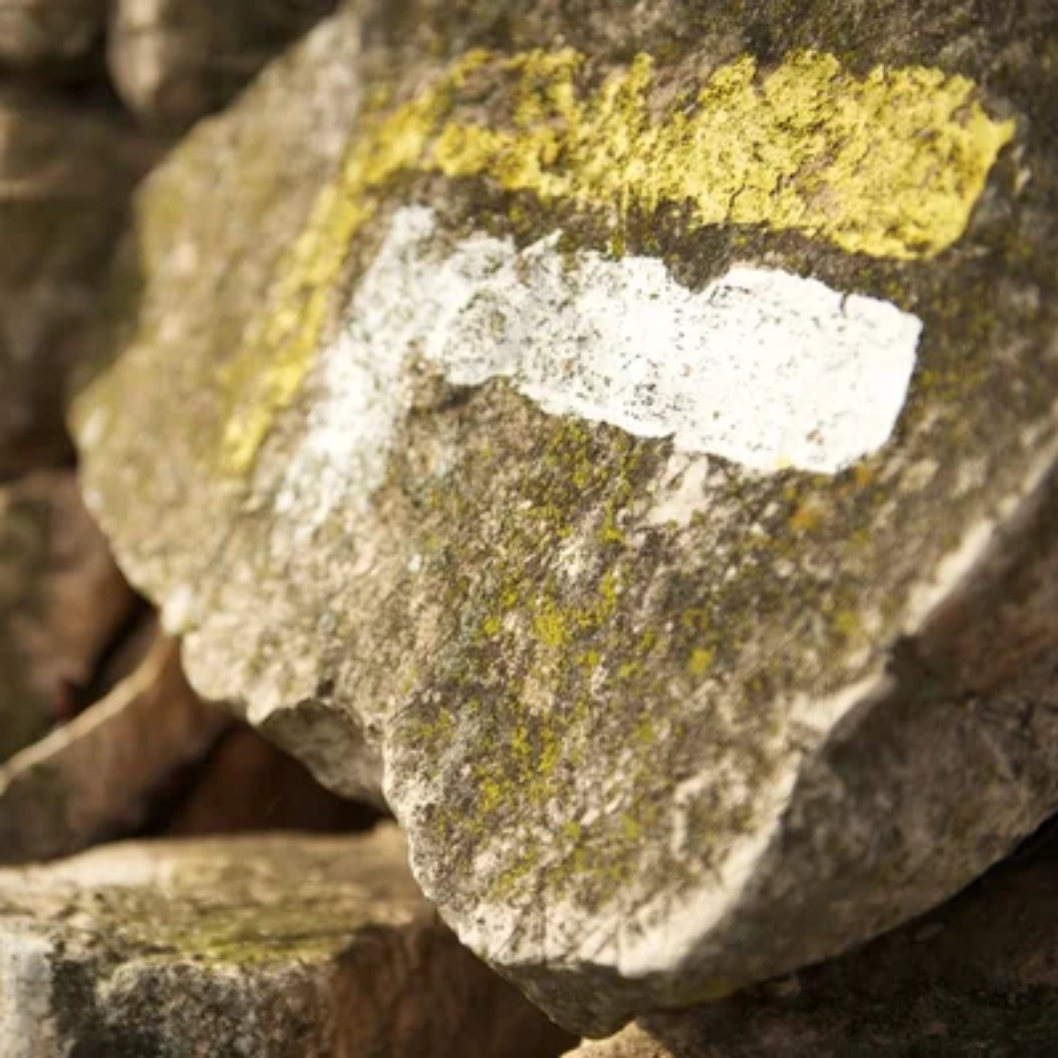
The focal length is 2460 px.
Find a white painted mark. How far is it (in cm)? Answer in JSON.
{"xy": [605, 356], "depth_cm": 56.0}
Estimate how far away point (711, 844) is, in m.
0.493
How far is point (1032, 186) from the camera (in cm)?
49.4
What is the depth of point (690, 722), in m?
0.505
